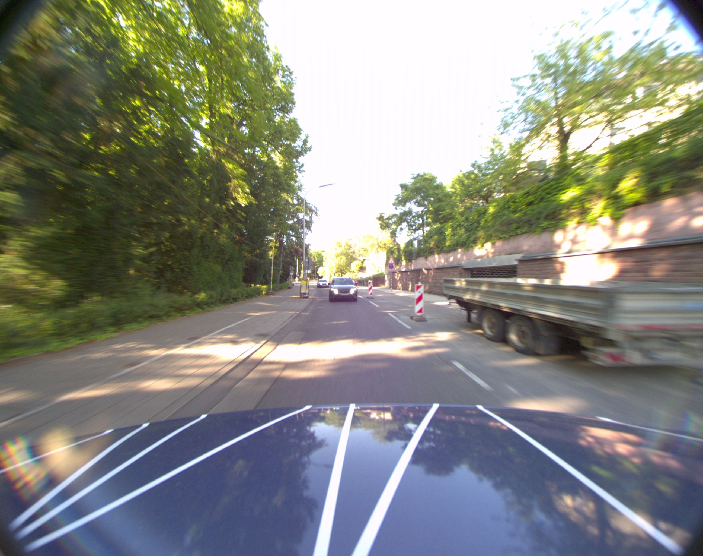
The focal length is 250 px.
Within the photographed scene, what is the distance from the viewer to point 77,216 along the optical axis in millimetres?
5556

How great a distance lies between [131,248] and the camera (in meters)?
7.08

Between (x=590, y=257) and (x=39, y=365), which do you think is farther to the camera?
(x=590, y=257)

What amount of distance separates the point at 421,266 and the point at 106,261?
76.4 ft

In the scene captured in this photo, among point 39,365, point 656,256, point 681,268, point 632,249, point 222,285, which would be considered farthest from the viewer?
point 222,285

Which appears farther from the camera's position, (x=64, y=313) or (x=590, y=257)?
(x=590, y=257)

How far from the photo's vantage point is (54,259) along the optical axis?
5117 millimetres

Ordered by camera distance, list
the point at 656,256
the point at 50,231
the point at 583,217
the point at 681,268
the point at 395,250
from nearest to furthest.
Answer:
the point at 50,231, the point at 681,268, the point at 656,256, the point at 583,217, the point at 395,250

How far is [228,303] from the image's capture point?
470 inches

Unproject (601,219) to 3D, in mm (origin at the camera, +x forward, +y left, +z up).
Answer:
(8391, -8461, 2073)

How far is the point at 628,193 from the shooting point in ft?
24.4

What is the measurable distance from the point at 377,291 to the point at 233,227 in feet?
57.2

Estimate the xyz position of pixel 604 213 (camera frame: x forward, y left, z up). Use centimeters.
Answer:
(826, -843, 223)

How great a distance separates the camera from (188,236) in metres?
9.78

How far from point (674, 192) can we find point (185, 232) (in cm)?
1541

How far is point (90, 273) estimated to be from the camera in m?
6.15

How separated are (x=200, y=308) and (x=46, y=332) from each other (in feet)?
16.7

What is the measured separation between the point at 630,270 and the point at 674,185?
2.35 metres

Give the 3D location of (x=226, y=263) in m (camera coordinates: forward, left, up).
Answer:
(12.96, 6.61, 0.89)

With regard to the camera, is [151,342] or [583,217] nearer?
[151,342]

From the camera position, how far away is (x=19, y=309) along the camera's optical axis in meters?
4.69

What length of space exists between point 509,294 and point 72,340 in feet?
29.0

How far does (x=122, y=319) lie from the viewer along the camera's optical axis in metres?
6.09
